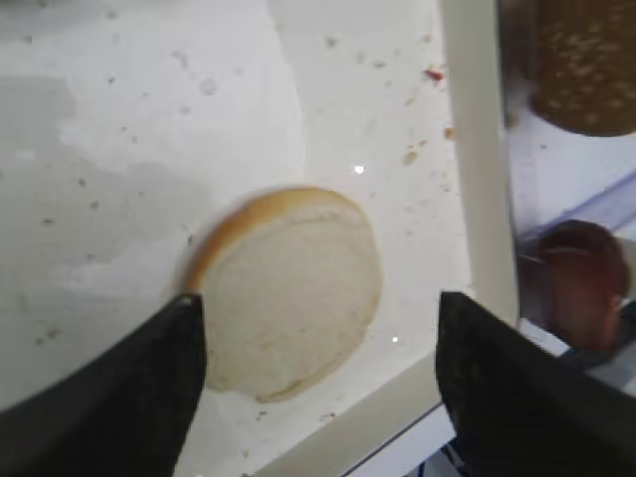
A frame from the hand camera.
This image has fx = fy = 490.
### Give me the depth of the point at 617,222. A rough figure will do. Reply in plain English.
The point at 617,222 lies at roughly 14 inches from the camera.

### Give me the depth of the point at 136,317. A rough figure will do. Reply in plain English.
The point at 136,317 lies at roughly 7 inches from the camera.

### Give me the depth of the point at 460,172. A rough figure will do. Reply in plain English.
The point at 460,172 lies at roughly 10 inches from the camera.

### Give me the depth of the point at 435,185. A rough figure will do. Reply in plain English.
The point at 435,185 lies at roughly 10 inches from the camera.

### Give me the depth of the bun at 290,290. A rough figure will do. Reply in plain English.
The bun at 290,290 lies at roughly 9 inches from the camera.

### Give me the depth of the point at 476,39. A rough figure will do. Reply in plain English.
The point at 476,39 lies at roughly 9 inches from the camera.

